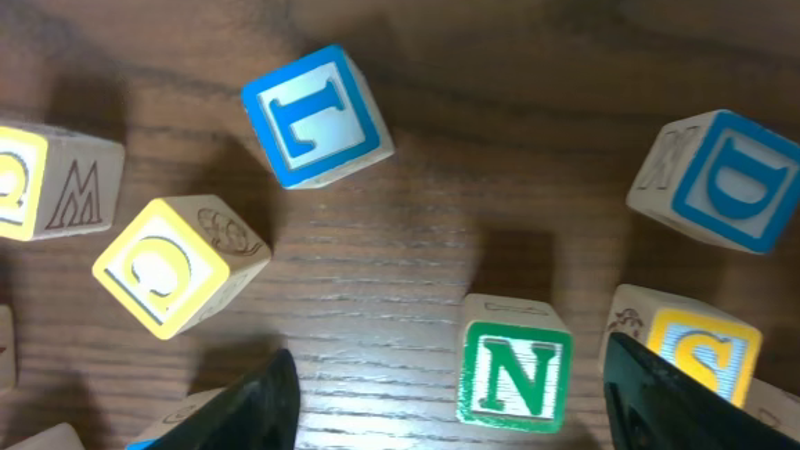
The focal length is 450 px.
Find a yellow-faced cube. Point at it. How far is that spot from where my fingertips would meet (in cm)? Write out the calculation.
Where the fingertips would meet: pixel (437, 383), depth ≈ 9.5 cm
Yellow-faced cube: pixel (186, 256), depth ≈ 12.2 cm
Ahead = object depth − fingertip depth = 12.2 − 9.5 = 2.7 cm
Right of the fingertips ≈ -6.8 cm
Down from the fingertips ≈ -2.4 cm
Distance = √(ahead² + right² + down²) = √(2.7² + (-6.8)² + (-2.4)²) = 7.7 cm
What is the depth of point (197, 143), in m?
0.151
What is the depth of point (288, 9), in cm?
14.7
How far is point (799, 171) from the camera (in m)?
0.115
